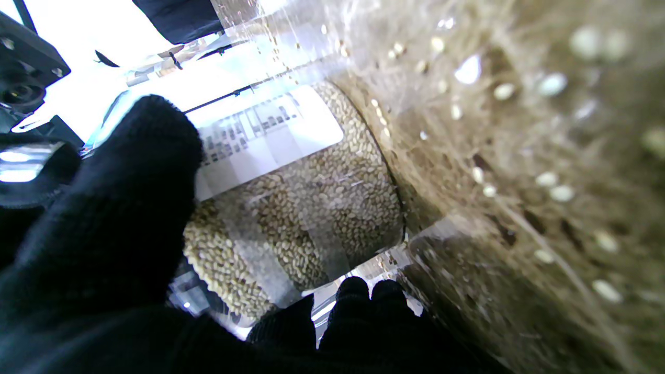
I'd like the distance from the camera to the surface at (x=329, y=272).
94 mm, roughly.

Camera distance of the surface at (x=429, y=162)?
Close to 72 mm.

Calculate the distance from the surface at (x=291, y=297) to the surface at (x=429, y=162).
I get 61 mm.

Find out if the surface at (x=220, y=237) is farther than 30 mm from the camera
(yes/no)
Yes

